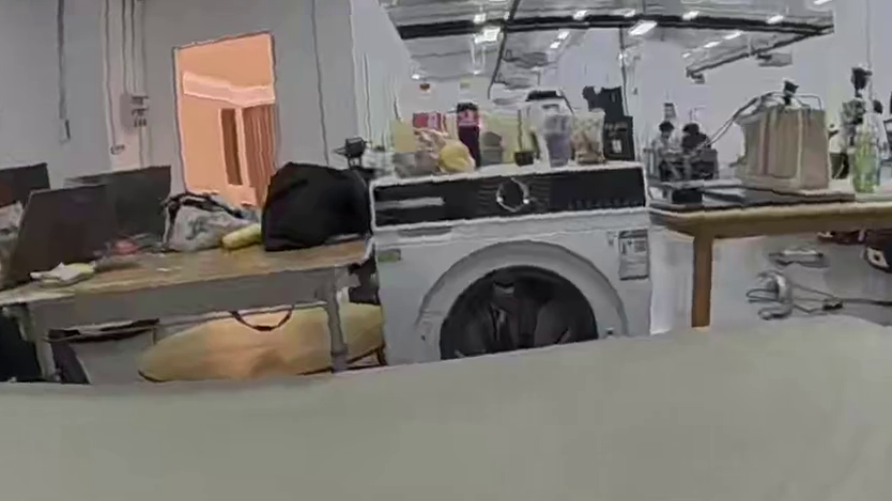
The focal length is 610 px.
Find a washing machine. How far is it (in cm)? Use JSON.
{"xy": [491, 256], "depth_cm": 127.2}
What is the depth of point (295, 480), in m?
0.587
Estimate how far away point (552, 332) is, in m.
1.383
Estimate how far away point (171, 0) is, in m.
5.263
